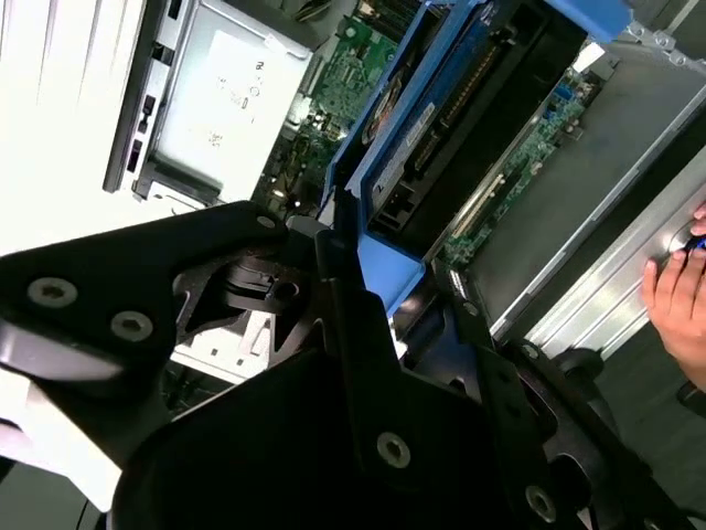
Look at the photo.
Please report the distance between the lens and the spot at (301,292). (Unit: cm) Leave out the unit.
=> 11.1
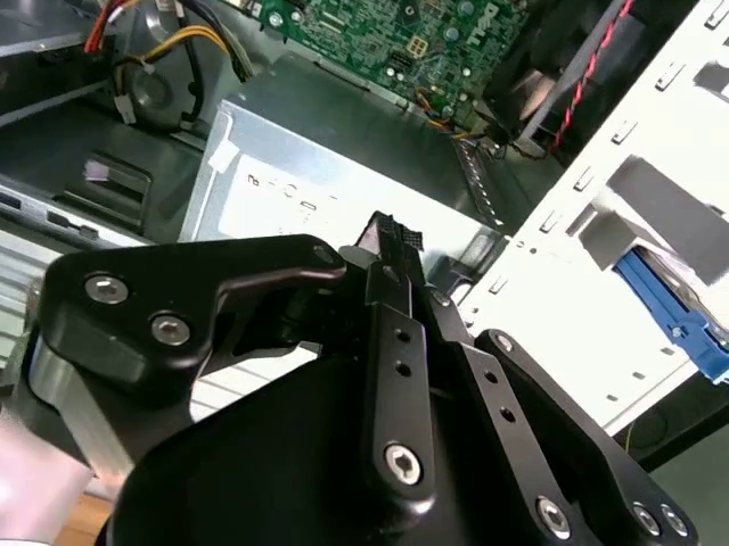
Please report the distance between the lens and the spot at (382,394). (Unit: cm) Leave out the unit.
=> 7.3
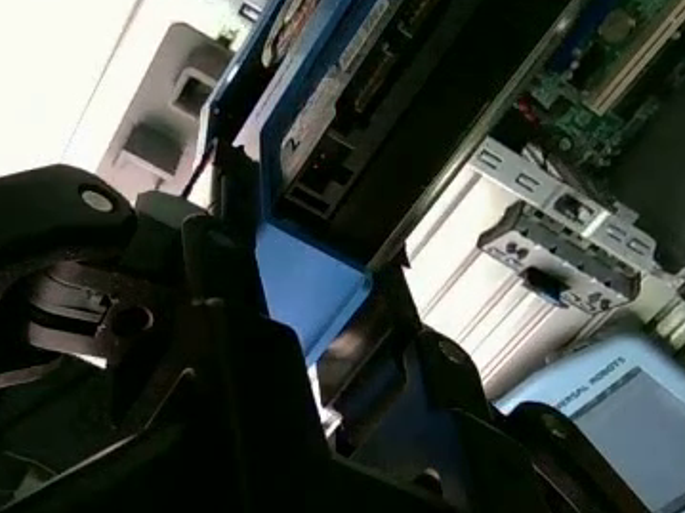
Please report the distance between the lens and the spot at (518,252). (Unit: cm) Leave out the unit.
=> 43.2
